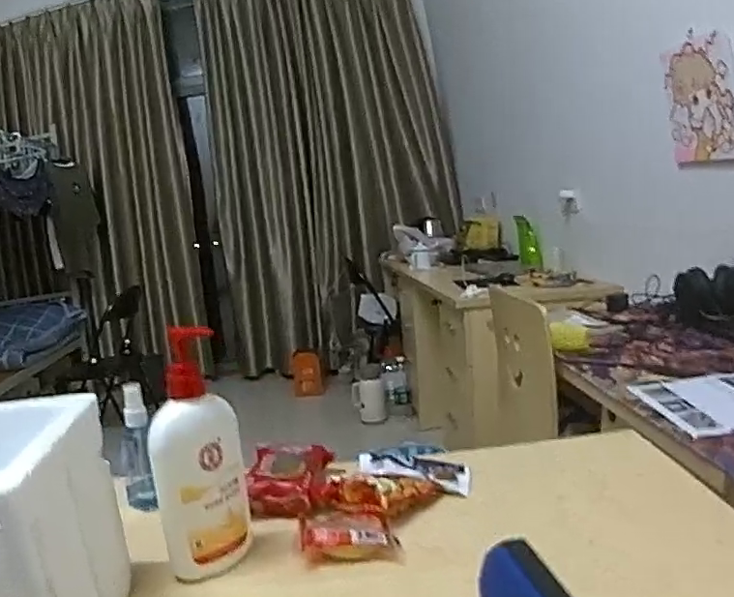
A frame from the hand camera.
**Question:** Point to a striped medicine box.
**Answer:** This photo doesn't show any striped medicine box.

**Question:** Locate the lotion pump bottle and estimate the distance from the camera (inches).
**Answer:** (199, 475), 16.1 in

